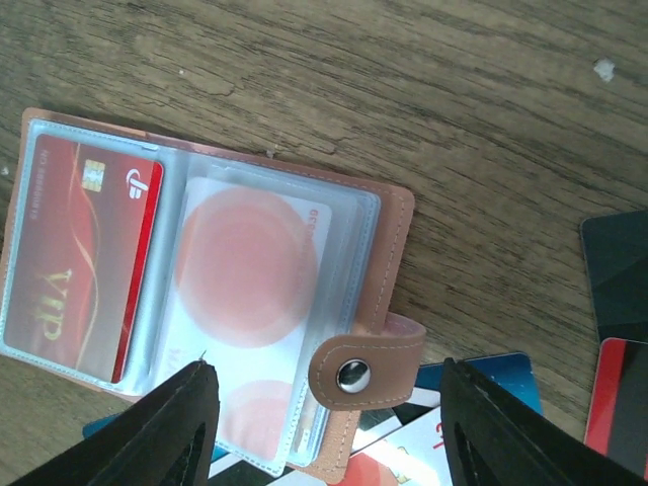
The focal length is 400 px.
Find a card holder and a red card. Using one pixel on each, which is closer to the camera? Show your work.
Card holder: at (362, 215), depth ~ 12.2 cm
Red card: at (91, 207), depth ~ 14.6 cm
Depths: 12.2 < 14.6
Closer to the camera: card holder
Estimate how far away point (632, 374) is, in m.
0.119
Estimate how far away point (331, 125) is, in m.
0.137
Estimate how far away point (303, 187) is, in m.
0.127
